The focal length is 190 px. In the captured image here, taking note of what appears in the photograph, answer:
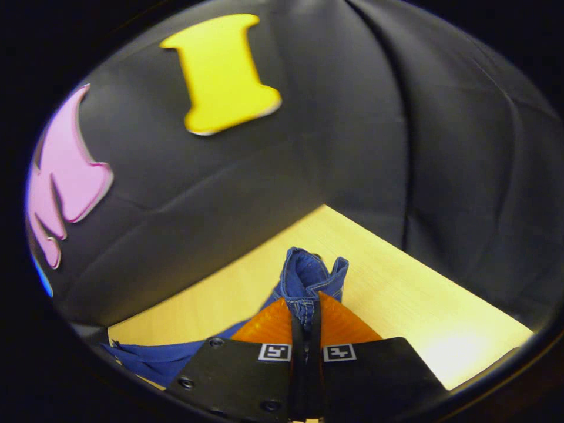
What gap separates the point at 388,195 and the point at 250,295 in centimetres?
40.9

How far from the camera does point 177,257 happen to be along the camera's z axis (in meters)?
0.339

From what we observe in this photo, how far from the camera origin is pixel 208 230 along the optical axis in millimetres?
334

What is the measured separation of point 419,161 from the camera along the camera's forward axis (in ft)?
1.172

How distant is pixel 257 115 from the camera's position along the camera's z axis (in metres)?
0.247

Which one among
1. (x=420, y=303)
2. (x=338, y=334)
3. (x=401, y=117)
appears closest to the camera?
(x=338, y=334)

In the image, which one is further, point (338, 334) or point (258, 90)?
point (258, 90)

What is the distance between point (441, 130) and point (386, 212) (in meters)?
0.290

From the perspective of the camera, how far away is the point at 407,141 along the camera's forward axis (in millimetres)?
364

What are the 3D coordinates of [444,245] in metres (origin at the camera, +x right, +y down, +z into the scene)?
(0.422, 0.099, 0.348)

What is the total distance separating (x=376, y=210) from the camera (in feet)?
1.422

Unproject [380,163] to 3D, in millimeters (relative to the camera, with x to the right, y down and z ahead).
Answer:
(229, -130, 386)

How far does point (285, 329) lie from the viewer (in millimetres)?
82

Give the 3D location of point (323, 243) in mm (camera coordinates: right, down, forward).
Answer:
(77, 68, 339)

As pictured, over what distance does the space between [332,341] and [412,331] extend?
182 millimetres

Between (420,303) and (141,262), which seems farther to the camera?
(141,262)

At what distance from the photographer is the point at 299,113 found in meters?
0.271

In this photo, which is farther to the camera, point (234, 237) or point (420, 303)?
point (234, 237)

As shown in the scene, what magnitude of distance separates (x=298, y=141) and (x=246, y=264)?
0.295 metres

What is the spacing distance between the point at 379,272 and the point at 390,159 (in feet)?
1.023

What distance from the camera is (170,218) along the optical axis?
29.0 cm

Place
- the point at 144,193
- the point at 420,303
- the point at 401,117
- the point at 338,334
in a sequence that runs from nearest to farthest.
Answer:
1. the point at 338,334
2. the point at 420,303
3. the point at 144,193
4. the point at 401,117

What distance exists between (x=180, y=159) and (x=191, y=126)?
5.9 cm
